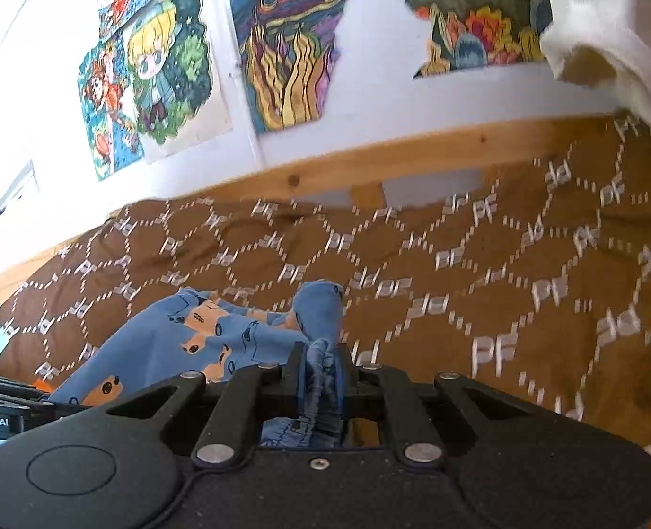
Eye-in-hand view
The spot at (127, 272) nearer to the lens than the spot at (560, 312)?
No.
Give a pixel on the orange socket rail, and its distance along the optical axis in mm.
Not in frame.
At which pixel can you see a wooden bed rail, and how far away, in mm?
(411, 158), 459 mm
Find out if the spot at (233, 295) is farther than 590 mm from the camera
No.
